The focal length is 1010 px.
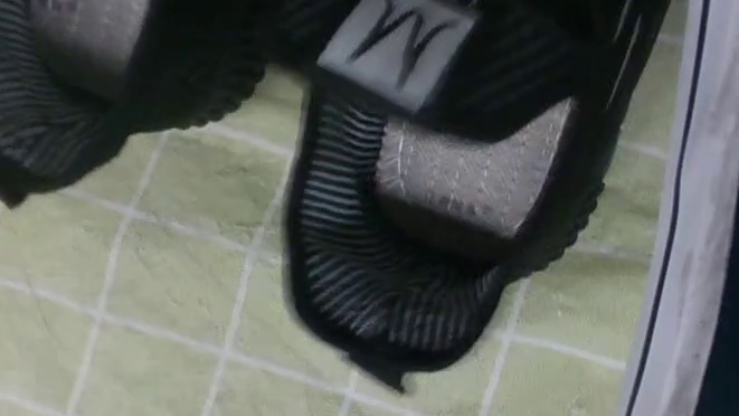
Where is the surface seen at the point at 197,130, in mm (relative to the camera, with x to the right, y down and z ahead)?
(-62, -28, 374)

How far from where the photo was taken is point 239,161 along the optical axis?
36.9 centimetres

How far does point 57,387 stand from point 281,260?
3.88 inches

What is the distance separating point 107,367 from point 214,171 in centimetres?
8.5

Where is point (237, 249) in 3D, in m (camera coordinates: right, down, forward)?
(-0.048, 0.015, 0.370)

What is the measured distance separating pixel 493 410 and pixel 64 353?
0.161m

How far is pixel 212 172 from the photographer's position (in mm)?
369

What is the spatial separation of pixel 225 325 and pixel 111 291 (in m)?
0.044

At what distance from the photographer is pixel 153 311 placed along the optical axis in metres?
0.379

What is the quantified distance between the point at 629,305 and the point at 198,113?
0.166 m

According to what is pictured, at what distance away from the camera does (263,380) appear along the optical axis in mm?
374

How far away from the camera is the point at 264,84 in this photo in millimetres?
380

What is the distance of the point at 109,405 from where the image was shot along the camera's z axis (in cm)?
38.2

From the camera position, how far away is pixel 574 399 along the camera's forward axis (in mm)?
355

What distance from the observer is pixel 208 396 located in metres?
0.377

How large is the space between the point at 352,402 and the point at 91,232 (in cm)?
11.4

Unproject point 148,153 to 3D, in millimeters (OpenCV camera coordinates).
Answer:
(-80, -20, 375)

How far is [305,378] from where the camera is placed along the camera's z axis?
0.372 metres
